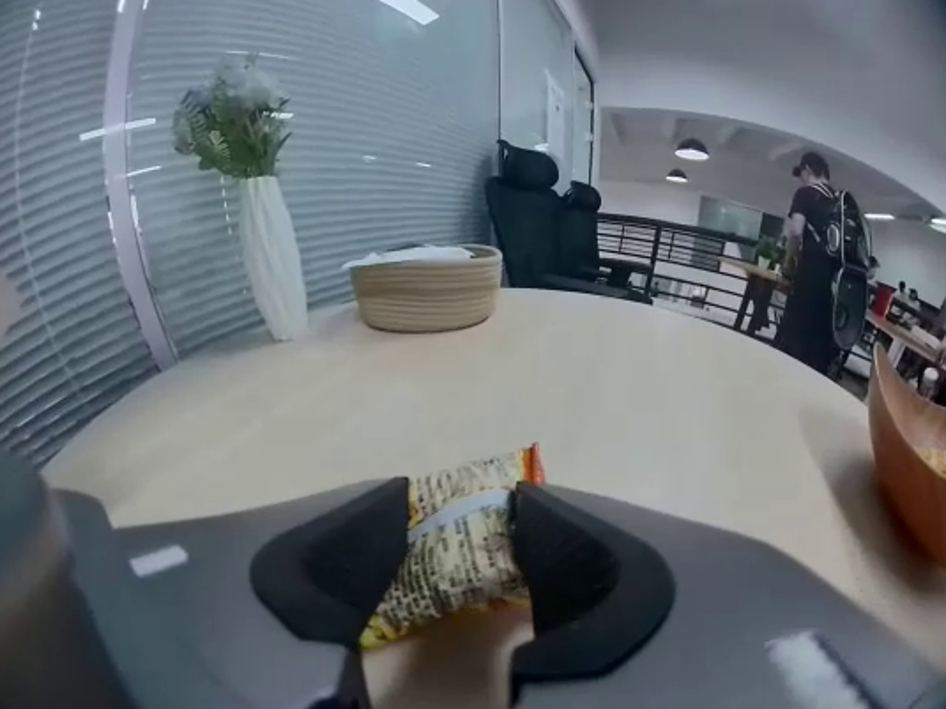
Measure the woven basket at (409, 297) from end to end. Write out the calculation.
Actual span ≈ 18.5 cm
Opposite edges: (360, 307), (499, 280)
Apparent span = √((499 − 360)² + (307 − 280)²) = 142 px
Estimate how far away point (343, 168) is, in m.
0.472
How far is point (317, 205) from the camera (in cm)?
45.8
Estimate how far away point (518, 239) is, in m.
0.895
